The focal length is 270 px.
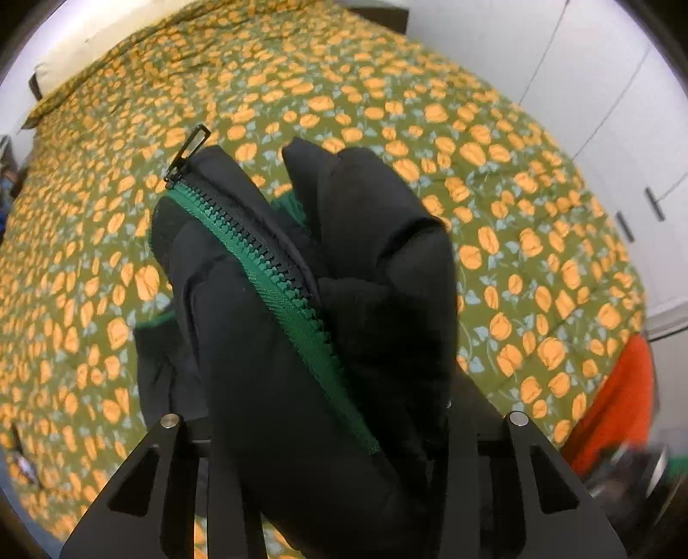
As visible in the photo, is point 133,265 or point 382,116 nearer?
point 133,265

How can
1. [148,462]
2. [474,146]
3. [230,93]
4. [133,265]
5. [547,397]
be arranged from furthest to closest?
[230,93], [474,146], [133,265], [547,397], [148,462]

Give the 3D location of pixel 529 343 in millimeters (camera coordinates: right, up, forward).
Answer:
(247, -74, 278)

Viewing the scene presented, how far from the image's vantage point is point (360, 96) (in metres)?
0.416

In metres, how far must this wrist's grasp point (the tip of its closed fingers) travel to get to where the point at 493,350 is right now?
0.242

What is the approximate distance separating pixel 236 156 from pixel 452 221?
1.130ft

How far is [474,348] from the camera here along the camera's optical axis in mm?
281

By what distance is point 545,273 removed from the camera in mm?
307

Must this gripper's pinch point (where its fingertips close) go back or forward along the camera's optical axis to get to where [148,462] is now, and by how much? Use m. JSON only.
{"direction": "back", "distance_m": 0.085}

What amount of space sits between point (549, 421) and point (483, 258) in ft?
0.814

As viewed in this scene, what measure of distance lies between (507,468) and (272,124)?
0.502 metres

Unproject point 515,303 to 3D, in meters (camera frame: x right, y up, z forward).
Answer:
(0.230, -0.023, 0.296)

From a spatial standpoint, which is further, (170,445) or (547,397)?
(547,397)

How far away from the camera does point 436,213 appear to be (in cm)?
33.8

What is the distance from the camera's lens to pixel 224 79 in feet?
1.588

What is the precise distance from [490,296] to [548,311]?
106 mm

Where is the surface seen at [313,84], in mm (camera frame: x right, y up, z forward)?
(-57, 421, 436)

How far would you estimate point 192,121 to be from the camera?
0.424 metres

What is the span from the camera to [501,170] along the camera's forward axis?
1.185ft

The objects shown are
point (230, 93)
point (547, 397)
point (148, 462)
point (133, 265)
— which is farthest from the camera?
point (230, 93)

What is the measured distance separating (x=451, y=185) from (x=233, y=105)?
1.494 ft

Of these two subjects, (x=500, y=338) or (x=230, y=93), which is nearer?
(x=500, y=338)

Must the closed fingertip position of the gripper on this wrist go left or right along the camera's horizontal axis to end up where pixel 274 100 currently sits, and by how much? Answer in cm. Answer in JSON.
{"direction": "left", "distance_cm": 13.0}

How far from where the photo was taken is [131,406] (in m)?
0.247

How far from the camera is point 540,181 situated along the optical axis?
0.359 metres

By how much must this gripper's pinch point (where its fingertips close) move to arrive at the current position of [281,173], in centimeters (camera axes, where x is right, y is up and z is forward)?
(-8.8, 20.1, 23.0)

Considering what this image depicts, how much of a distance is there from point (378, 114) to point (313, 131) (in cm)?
12.3
